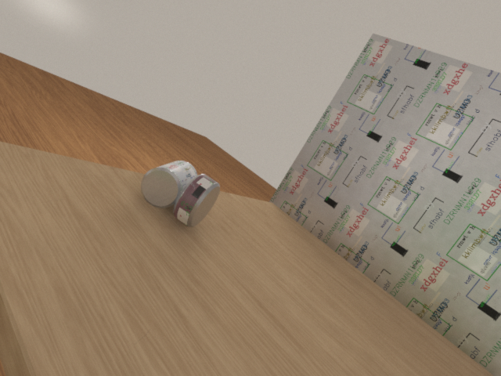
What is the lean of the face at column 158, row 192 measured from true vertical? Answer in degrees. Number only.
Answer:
0
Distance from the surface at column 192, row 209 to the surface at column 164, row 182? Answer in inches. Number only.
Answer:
2.7
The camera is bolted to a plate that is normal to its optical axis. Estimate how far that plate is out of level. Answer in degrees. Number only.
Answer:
79
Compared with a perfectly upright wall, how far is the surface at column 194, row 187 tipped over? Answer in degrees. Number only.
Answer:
37
